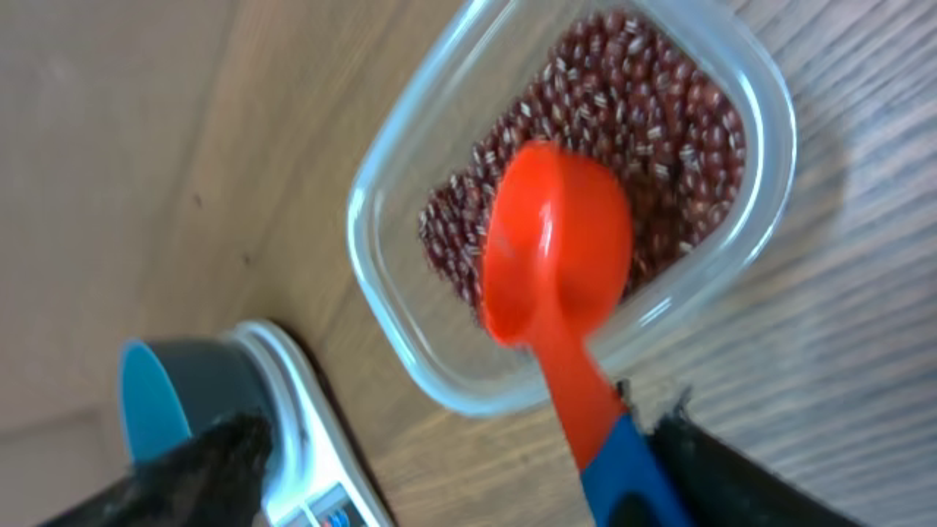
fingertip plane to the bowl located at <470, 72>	0.113 metres
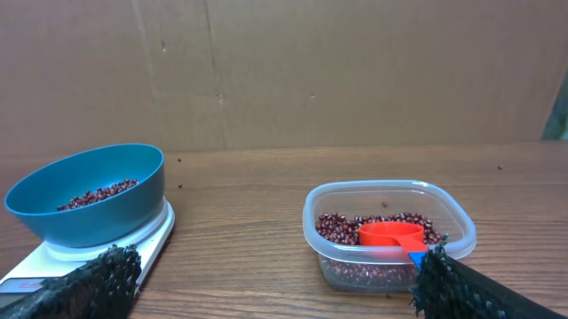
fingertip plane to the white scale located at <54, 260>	0.176 metres
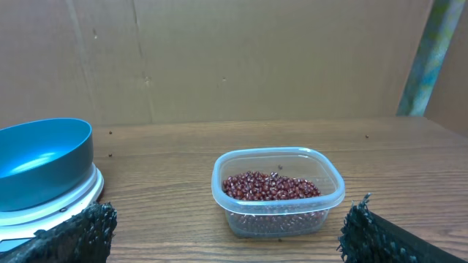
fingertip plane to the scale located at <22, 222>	0.142 metres
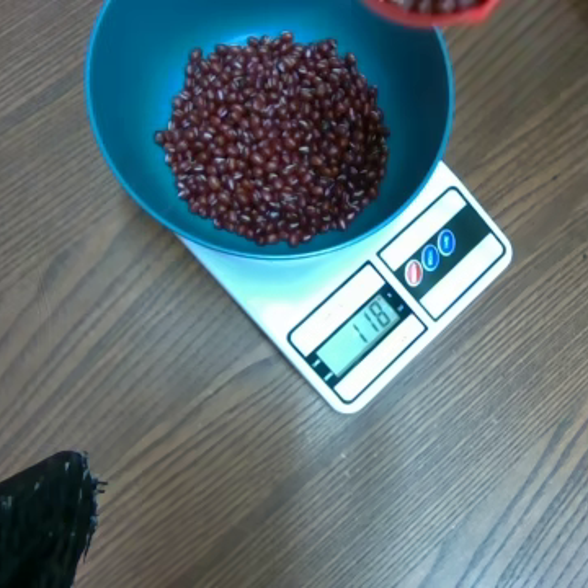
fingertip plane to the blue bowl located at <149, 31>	0.225 metres
